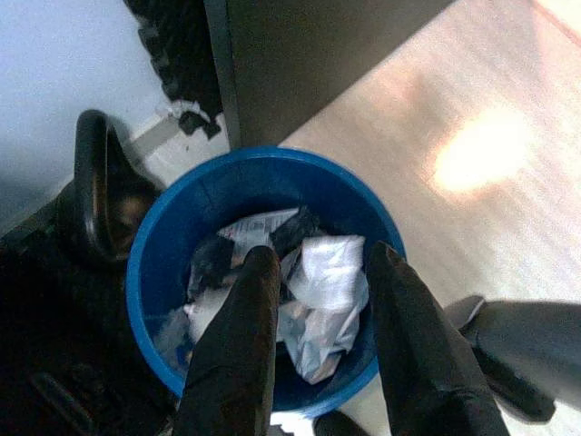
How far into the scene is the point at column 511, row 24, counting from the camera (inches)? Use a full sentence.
The picture puts the point at column 511, row 24 at a depth of 36.0 inches.
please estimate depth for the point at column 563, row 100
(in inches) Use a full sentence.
The point at column 563, row 100 sits 34.7 inches from the camera.
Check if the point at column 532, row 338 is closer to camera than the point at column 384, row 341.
Nope
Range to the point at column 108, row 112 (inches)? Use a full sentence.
The estimated depth of the point at column 108, row 112 from the camera is 22.7 inches.
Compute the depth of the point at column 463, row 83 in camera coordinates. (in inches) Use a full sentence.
The camera sees the point at column 463, row 83 at a depth of 33.9 inches.
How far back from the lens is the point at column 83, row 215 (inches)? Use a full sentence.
Along the camera's viewing axis, the point at column 83, row 215 is 18.3 inches out.
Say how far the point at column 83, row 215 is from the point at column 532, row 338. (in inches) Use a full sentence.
Between the point at column 83, row 215 and the point at column 532, row 338, the distance is 19.7 inches.
